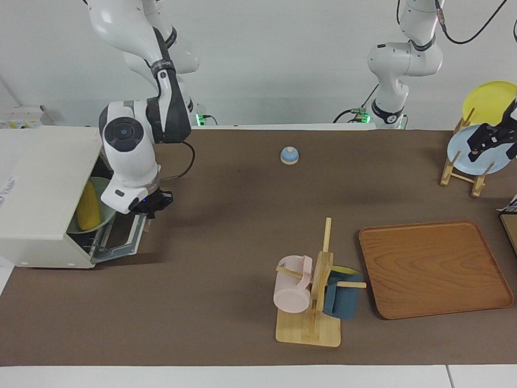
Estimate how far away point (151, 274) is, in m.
0.911
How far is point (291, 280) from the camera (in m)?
0.694
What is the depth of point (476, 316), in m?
0.859
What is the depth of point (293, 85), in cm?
183.2
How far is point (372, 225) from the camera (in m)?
1.003
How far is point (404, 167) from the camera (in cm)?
114.5
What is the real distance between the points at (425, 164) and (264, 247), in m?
0.641
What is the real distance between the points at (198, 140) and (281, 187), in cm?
36.6
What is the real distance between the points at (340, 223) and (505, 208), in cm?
52.6
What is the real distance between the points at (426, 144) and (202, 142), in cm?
81.5
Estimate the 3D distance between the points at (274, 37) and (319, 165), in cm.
80.5
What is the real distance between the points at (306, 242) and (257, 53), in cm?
110.3
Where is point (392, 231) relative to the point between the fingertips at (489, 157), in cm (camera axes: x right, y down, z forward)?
-14.1, 19.6, 23.6
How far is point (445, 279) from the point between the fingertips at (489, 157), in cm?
35.4
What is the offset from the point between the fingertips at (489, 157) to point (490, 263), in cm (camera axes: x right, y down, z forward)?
12.3, 28.0, 19.0
